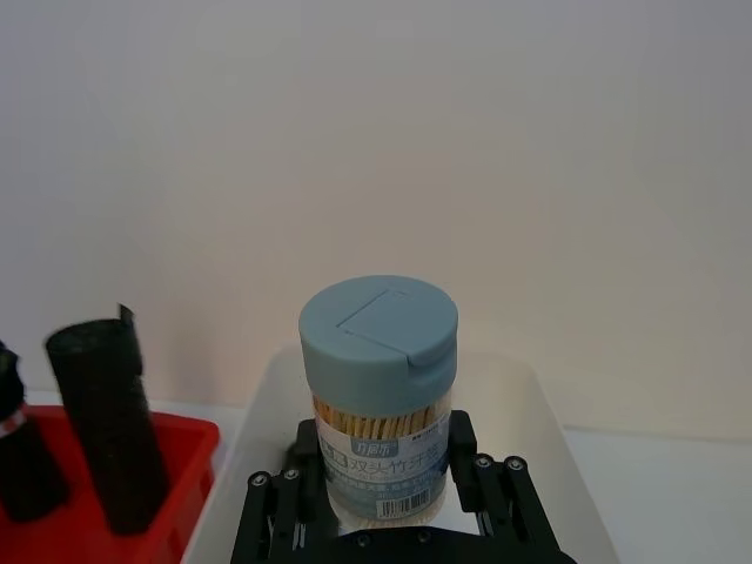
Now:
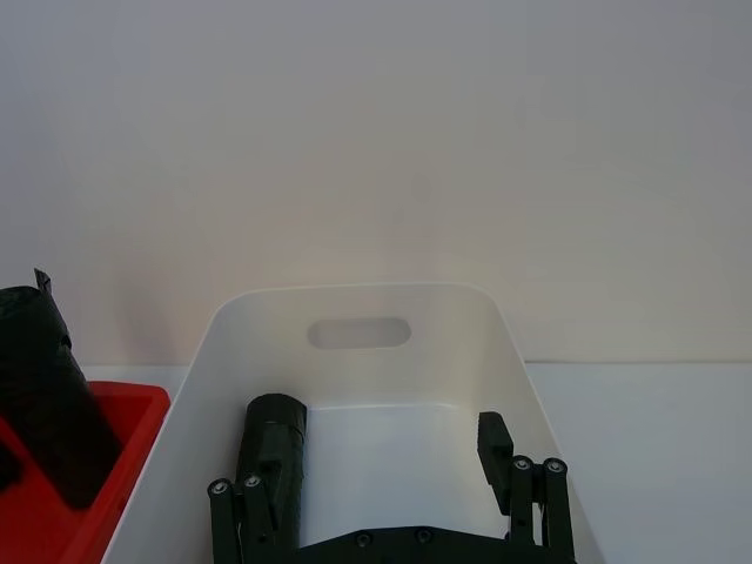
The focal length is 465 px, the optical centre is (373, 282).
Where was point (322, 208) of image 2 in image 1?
[377, 267]
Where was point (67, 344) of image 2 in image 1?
[142, 374]
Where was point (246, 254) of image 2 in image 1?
[301, 304]
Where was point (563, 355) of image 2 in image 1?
[596, 426]
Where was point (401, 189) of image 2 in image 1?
[452, 256]
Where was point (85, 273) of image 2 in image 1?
[150, 310]
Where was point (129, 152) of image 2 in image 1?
[210, 205]
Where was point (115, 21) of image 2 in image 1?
[218, 97]
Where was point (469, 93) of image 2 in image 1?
[521, 175]
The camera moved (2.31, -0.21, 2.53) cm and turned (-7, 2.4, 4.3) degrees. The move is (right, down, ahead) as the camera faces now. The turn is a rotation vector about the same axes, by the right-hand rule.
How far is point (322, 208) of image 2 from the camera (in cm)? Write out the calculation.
Match in image 1: (377, 267)
Lens distortion: small
Corrected for the turn = (377, 267) rotated by (7, -2.4, -4.3) degrees = (354, 210)
Disparity in x = 354 - 322 = 32 px
Pixels from centre = 354 - 373 = -19 px
Depth = (focal length * move right - pixels from centre * move ahead) / disparity = (465 * 2.31 - (-19) * 2.53) / 32 = (1074.15 - (-48.07)) / 32 = 1122.22 / 32 = 35.1 cm
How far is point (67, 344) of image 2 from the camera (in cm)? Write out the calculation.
Match in image 1: (142, 374)
Lens distortion: small
Corrected for the turn = (142, 374) rotated by (7, -2.4, -4.3) degrees = (127, 335)
Disparity in x = 127 - 67 = 60 px
Pixels from centre = 127 - 373 = -246 px
Depth = (focal length * move right - pixels from centre * move ahead) / disparity = (465 * 2.31 - (-246) * 2.53) / 60 = (1074.15 - (-622.38)) / 60 = 1696.53 / 60 = 28.3 cm
